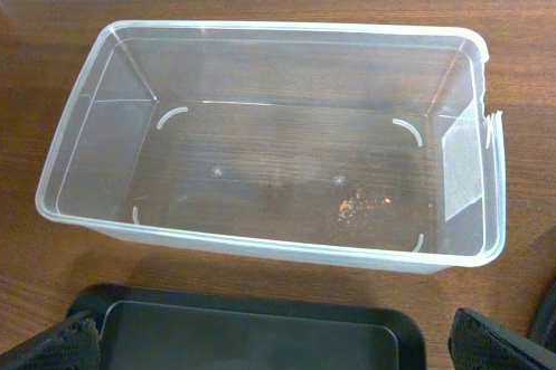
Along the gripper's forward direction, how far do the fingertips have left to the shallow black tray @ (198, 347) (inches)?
5.8 inches
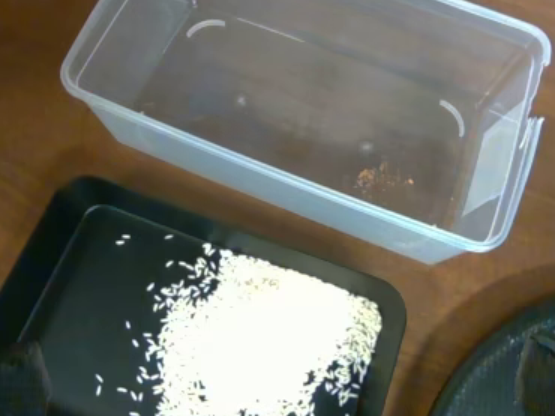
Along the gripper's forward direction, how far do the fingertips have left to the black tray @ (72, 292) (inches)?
9.0 inches
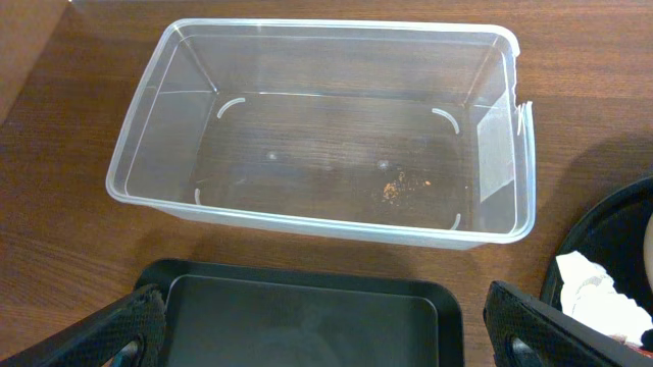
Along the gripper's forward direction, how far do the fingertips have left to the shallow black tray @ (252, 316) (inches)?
5.8 inches
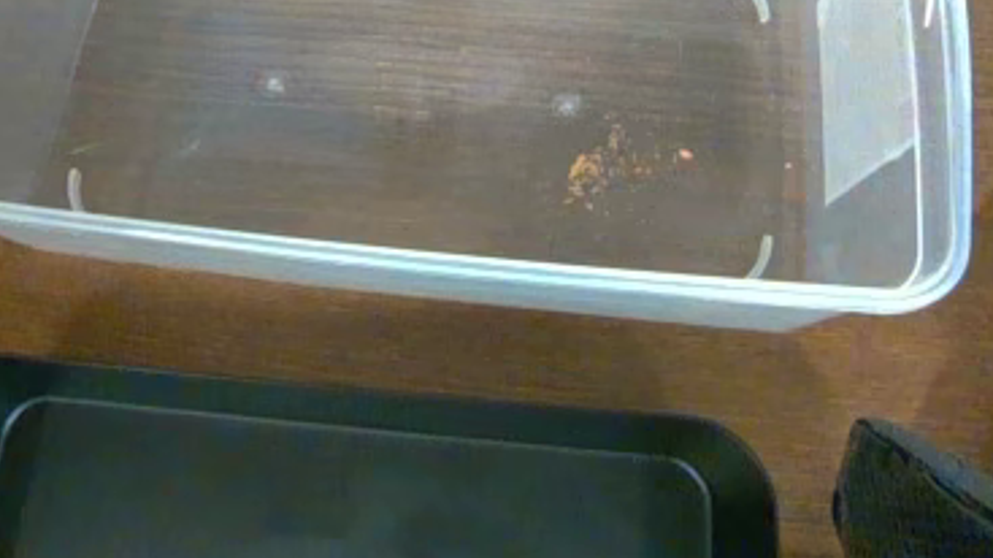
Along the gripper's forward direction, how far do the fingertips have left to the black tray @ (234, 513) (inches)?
5.7 inches
